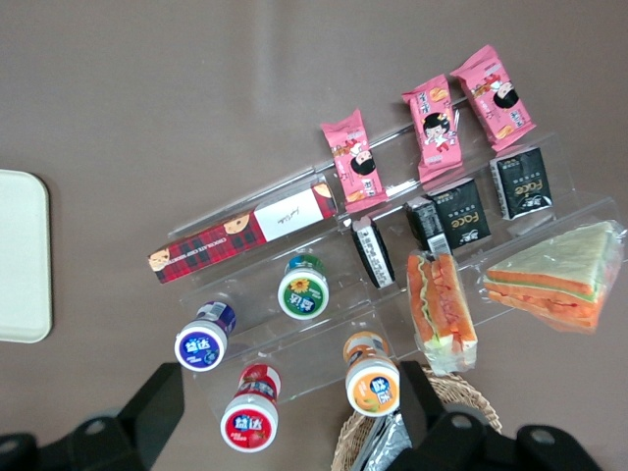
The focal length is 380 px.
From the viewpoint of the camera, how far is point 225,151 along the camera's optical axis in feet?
1.785

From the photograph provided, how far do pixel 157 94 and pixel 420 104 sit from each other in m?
0.360

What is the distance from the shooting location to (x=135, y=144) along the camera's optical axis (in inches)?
21.34

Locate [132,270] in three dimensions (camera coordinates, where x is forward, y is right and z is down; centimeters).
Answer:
(57.8, -28.5, 5.3)

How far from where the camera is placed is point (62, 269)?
577 mm

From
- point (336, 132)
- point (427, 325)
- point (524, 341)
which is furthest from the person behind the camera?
point (524, 341)

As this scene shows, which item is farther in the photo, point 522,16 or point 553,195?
point 553,195

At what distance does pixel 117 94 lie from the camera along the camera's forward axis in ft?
1.736

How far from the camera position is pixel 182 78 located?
20.69 inches

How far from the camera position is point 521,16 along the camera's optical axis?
511 mm

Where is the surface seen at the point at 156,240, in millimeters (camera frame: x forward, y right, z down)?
(569, -244, 7)

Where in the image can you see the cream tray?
[21, 255]

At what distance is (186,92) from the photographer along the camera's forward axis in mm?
529

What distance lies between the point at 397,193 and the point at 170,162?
0.332 metres

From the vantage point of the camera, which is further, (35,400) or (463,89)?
(35,400)

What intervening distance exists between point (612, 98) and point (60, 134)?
790 millimetres

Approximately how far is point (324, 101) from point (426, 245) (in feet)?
0.832

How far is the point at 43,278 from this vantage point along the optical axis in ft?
1.883
